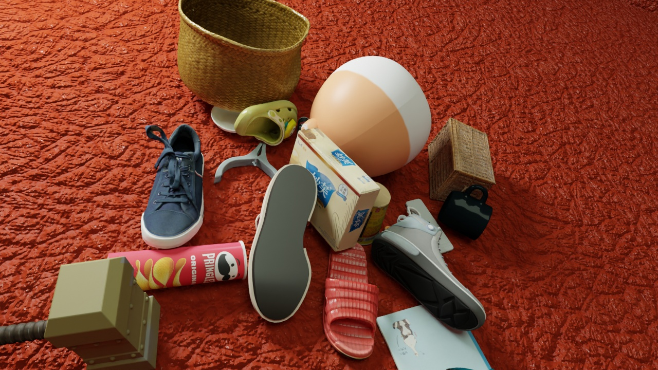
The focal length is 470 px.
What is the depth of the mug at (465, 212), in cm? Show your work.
Edges: (480, 184), (456, 231)
Actual span parallel to the image plane ≈ 11.8 cm
Span in the image = sqrt((480 - 456)^2 + (231 - 184)^2) = 53 px
Distance from the camera = focal length * actual span / span in the image = 470 * 11.8 / 53 = 104.6 cm
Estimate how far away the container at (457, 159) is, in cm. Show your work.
Edges: (448, 119), (447, 196)
Actual span parallel to the image plane ≈ 18.7 cm
Span in the image = sqrt((448 - 447)^2 + (196 - 119)^2) = 77 px
Distance from the camera = focal length * actual span / span in the image = 470 * 18.7 / 77 = 114.1 cm
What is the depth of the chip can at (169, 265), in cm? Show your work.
Edges: (108, 257), (243, 244)
Actual span parallel to the image plane ≈ 23.4 cm
Span in the image = sqrt((243 - 108)^2 + (257 - 244)^2) = 136 px
Distance from the camera = focal length * actual span / span in the image = 470 * 23.4 / 136 = 80.9 cm
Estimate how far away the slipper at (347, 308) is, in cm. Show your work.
Edges: (355, 244), (349, 357)
Actual span parallel to the image plane ≈ 21.1 cm
Span in the image = sqrt((355 - 349)^2 + (357 - 244)^2) = 113 px
Distance from the camera = focal length * actual span / span in the image = 470 * 21.1 / 113 = 87.8 cm
